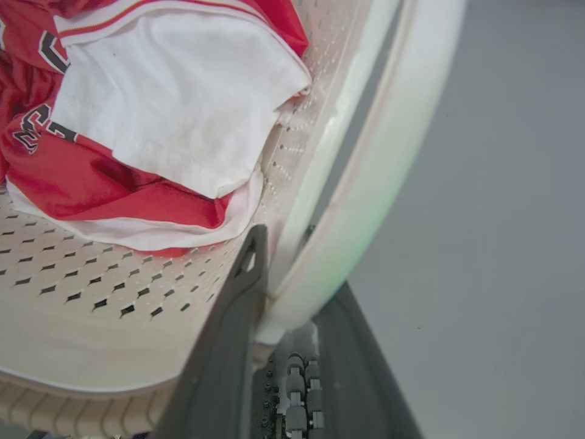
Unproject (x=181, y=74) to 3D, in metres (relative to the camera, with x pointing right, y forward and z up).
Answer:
(-0.071, 0.187, 0.092)

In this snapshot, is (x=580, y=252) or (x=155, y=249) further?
(x=580, y=252)

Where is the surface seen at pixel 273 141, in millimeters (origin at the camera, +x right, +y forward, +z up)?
(-14, 221, 58)

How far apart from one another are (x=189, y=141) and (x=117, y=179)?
0.056m

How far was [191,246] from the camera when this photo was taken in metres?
0.198

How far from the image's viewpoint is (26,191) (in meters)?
0.187

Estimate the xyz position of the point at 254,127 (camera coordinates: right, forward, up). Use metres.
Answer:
(-0.026, 0.204, 0.063)

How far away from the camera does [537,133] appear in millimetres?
397

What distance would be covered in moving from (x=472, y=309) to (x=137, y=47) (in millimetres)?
449

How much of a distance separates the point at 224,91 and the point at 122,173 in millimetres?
90

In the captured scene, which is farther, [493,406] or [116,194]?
[493,406]

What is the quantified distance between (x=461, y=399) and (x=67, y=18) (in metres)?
0.562

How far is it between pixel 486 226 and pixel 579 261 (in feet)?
0.484

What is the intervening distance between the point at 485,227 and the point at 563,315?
0.526 ft

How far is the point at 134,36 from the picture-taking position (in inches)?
7.03

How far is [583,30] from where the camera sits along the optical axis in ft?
1.251

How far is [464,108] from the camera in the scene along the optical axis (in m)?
0.388

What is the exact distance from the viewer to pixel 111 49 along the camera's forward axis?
18.1 centimetres

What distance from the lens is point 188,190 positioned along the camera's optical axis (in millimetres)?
205

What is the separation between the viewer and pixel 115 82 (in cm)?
18.5

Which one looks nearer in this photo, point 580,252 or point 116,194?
point 116,194
